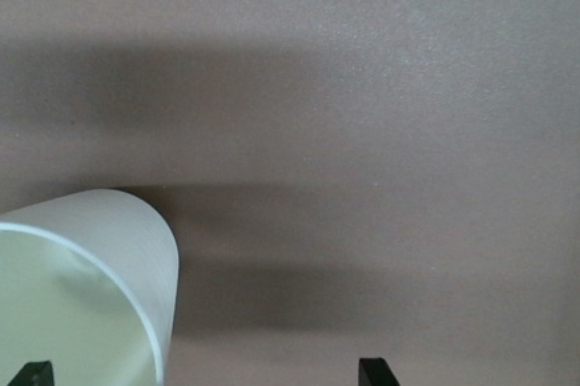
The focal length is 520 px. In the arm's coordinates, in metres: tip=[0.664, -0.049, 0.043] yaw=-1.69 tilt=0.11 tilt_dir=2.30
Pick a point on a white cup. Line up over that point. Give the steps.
White cup: at (67, 280)
Spot straight below the gripper: (219, 305)
Error right in the image ≈ -0.062 m
Error up in the image ≈ 0.011 m
Image right, in the arm's axes = (cos(yaw), sin(yaw)) = (cos(-1.69), sin(-1.69)) = (-0.119, -0.993)
Image up, in the arm's axes = (-sin(yaw), cos(yaw)) = (0.993, -0.119)
Move = error right × image right + error up × image up = -0.062 × (-0.119, -0.993) + 0.011 × (0.993, -0.119) = (0.018, 0.060) m
New position = tip + move = (0.664, -0.049) + (0.018, 0.060) = (0.682, 0.011) m
Length of the move = √(0.018² + 0.060²) = 0.063 m
Already lined up (within 0.02 m)? 0.063 ≥ 0.02, so no
